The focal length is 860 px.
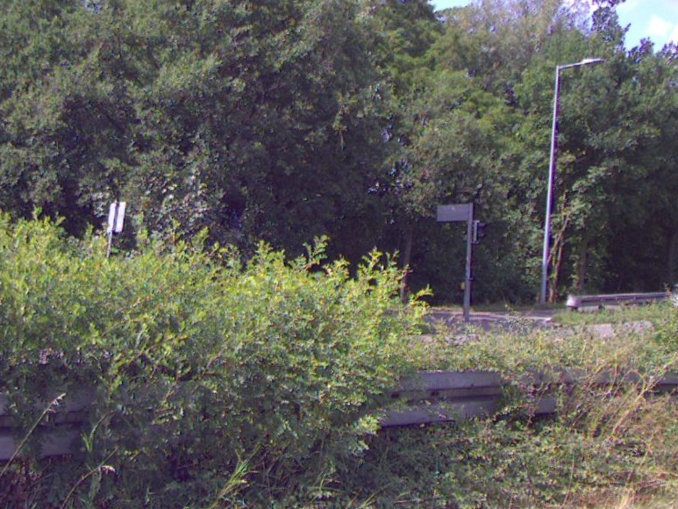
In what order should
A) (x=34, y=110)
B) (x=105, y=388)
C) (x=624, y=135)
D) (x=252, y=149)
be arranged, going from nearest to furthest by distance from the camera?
(x=105, y=388)
(x=34, y=110)
(x=252, y=149)
(x=624, y=135)

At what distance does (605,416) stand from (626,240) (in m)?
47.0

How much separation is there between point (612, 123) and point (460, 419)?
30.6 meters

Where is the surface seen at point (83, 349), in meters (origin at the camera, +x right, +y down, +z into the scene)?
(-1.14, 0.41, 3.72)

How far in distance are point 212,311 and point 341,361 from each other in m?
0.68

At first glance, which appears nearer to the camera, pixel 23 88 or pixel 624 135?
pixel 23 88

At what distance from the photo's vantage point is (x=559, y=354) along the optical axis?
6.25 metres

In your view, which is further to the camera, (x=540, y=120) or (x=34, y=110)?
(x=540, y=120)

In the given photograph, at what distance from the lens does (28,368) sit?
11.8 feet

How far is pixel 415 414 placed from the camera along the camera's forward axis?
526 centimetres

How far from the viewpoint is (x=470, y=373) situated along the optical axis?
567 centimetres

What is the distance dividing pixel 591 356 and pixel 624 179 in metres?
32.0

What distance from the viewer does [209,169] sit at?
20740 mm

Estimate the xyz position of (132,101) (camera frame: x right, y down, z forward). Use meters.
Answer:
(-4.90, -3.51, 20.04)

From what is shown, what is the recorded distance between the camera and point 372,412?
5023 millimetres

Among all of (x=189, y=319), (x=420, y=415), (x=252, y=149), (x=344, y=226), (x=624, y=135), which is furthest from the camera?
(x=624, y=135)

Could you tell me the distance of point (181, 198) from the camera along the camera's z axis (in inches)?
777

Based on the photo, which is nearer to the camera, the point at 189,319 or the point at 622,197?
the point at 189,319

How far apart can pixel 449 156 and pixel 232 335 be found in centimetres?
2775

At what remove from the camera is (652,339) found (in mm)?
7202

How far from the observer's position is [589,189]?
36162mm

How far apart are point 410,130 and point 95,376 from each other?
86.9ft

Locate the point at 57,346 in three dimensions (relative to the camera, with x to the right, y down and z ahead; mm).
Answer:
(-1226, 384, 3621)
